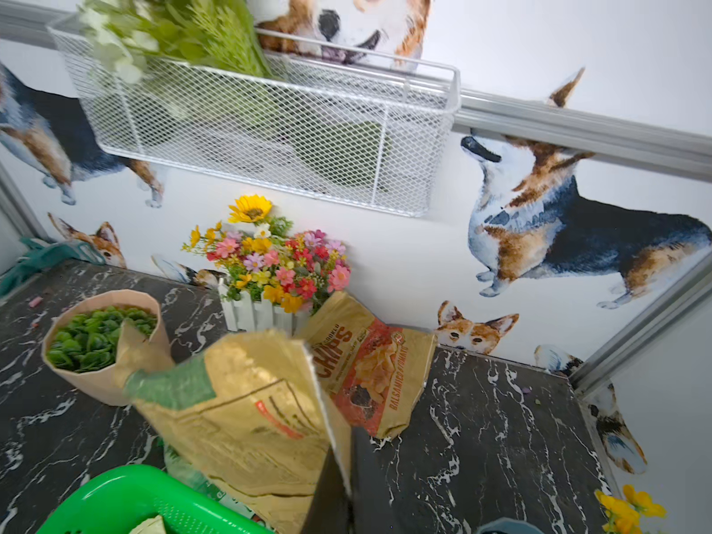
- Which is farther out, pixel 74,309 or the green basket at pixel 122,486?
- pixel 74,309
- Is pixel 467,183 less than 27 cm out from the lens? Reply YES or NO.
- NO
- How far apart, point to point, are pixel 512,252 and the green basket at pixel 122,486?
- 0.597 m
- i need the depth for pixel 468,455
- 0.478 m
